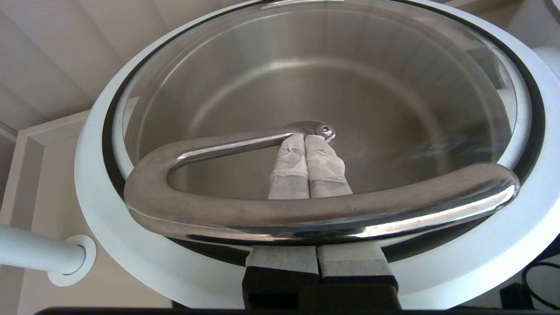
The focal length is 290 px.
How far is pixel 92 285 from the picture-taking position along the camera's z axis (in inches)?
12.11

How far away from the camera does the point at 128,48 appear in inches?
14.96

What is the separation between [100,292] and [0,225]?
114mm

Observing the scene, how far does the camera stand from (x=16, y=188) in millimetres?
358

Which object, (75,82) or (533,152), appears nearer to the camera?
(533,152)

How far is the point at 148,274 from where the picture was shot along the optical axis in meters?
0.120

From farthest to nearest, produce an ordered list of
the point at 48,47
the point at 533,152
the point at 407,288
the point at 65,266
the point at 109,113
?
the point at 48,47 → the point at 65,266 → the point at 109,113 → the point at 533,152 → the point at 407,288

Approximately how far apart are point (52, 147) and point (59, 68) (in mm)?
118

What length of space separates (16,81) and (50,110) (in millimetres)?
54

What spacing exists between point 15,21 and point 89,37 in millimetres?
68

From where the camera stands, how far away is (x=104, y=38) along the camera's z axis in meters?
0.361

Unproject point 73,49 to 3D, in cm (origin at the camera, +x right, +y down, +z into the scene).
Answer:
(-26.5, -14.4, 35.9)

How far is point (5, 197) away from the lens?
0.352 metres

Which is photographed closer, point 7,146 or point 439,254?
point 439,254

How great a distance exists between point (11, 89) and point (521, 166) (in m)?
0.543

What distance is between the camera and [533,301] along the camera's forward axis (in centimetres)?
26.0

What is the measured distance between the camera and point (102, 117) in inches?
7.26

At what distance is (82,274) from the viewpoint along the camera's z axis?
31.4 centimetres

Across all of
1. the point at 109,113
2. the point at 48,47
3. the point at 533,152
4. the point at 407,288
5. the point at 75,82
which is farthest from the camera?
the point at 75,82

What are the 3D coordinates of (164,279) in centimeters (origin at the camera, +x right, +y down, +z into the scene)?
(-4.8, 4.8, 11.6)

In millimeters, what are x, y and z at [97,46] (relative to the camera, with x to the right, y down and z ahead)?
(-238, -149, 365)

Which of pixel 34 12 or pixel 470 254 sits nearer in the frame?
pixel 470 254
